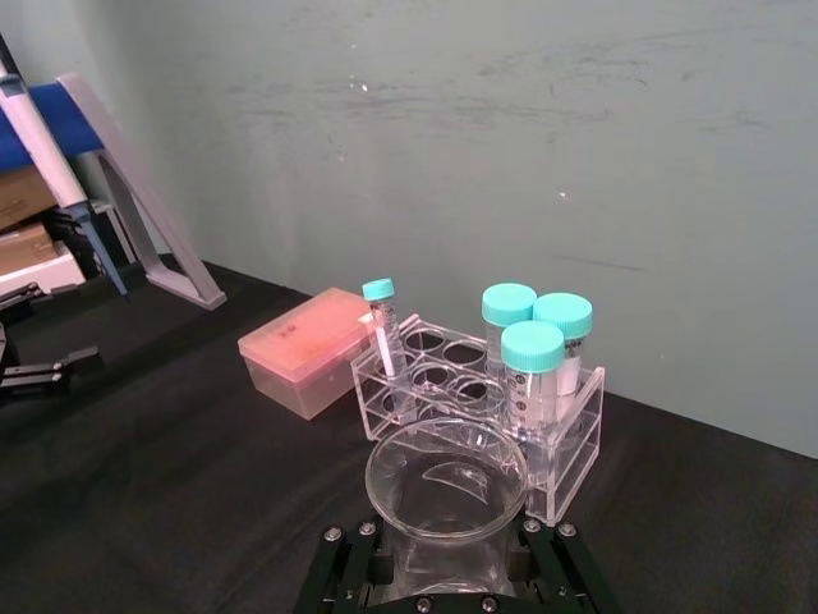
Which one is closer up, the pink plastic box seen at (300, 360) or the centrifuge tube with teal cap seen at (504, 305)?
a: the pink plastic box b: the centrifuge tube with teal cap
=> b
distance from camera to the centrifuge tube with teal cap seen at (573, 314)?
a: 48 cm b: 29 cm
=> b
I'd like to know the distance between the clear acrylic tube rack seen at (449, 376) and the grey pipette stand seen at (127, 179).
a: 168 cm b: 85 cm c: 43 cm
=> c
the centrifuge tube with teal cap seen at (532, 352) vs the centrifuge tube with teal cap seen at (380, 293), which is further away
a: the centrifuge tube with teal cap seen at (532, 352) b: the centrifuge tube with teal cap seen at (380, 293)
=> b
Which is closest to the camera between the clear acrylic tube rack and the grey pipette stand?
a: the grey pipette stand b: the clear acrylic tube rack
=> b
